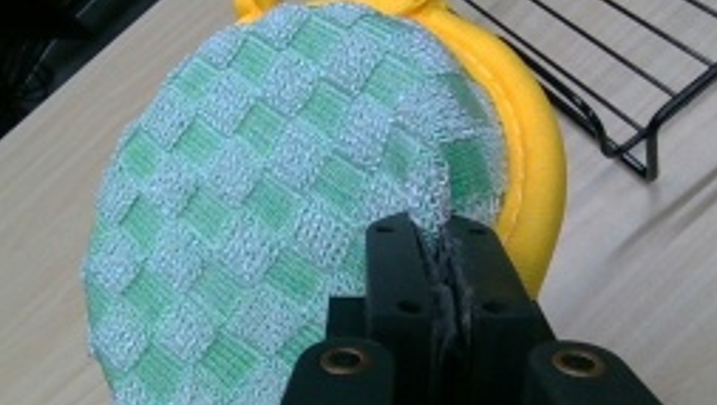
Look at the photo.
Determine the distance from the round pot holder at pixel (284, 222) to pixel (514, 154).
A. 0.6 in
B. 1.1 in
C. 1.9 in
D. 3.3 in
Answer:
C.
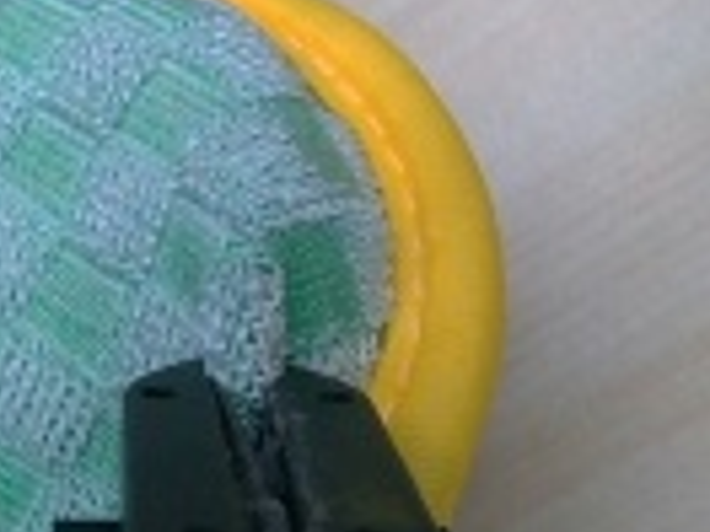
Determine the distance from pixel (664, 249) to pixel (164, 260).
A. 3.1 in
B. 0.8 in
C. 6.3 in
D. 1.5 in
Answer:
A.
